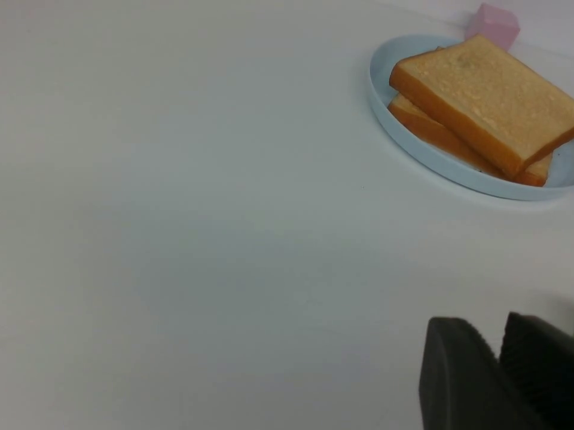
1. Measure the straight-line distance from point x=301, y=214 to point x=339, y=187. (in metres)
Straight line: 0.038 metres.
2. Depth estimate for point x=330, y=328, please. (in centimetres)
Around 26.3 centimetres.
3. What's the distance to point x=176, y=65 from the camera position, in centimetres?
Looks like 38.1 centimetres.
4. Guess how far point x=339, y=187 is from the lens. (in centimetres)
Depth: 33.6 centimetres.
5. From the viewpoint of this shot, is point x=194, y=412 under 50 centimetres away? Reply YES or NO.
YES
